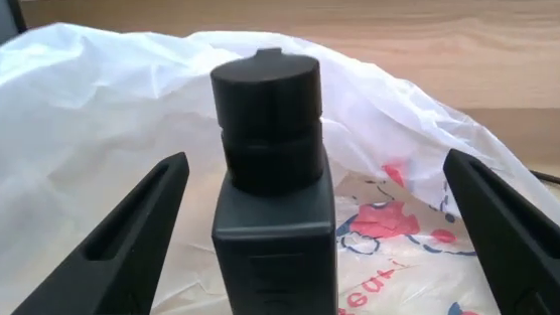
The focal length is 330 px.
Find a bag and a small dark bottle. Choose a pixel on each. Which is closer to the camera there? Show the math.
Bag: pixel (93, 98), depth: about 14.0 cm
Small dark bottle: pixel (274, 242), depth: about 8.6 cm
Depths: 8.6 < 14.0
Closer: small dark bottle
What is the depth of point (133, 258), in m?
0.079
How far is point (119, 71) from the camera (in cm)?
14.6
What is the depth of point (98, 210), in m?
0.169
